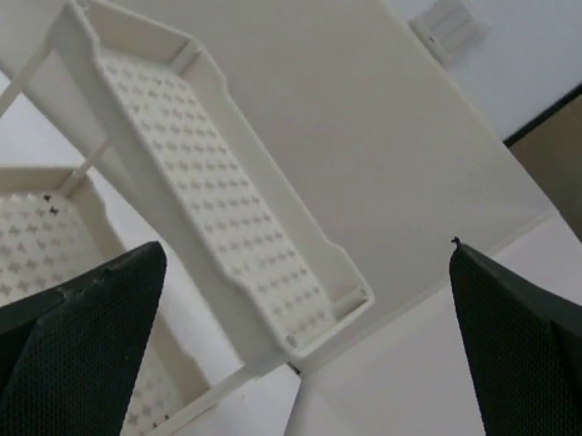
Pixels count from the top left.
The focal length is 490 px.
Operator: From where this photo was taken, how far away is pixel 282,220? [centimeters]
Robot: 54.3 centimeters
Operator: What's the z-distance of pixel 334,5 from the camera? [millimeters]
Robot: 689 millimeters
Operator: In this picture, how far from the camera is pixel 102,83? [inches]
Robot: 16.8 inches
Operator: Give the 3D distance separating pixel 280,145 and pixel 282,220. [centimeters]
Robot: 28.1 centimeters
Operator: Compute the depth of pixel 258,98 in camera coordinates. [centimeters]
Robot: 77.3 centimeters
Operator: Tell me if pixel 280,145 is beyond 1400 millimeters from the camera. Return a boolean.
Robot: false
